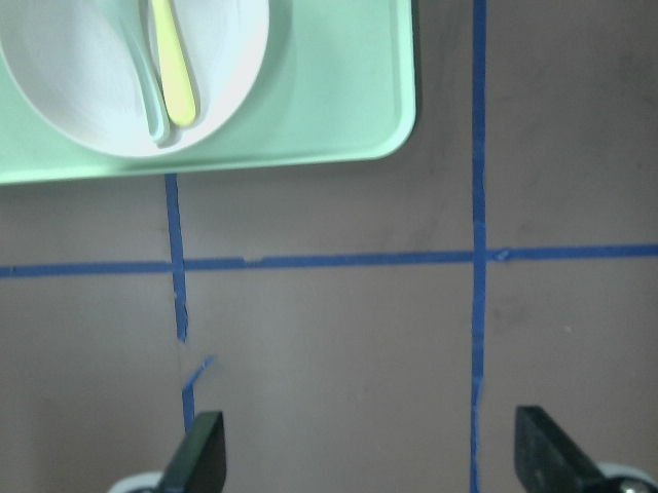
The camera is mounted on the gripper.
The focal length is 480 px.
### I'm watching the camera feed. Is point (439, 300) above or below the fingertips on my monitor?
above

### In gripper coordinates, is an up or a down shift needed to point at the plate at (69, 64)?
up

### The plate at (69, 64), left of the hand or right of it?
left

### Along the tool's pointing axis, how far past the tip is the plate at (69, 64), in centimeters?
21.8

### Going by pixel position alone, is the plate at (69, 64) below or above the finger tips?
above

